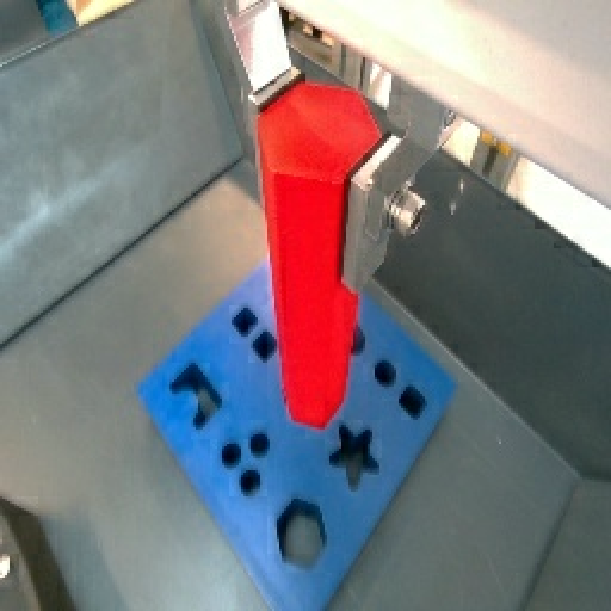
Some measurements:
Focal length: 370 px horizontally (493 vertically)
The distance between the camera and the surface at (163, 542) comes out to 35 centimetres.
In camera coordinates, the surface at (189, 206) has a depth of 55 centimetres.
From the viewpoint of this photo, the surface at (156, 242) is 52 centimetres away.
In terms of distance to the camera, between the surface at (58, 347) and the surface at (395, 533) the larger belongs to the surface at (58, 347).
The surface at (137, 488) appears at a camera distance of 37 centimetres.
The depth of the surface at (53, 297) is 47 centimetres.
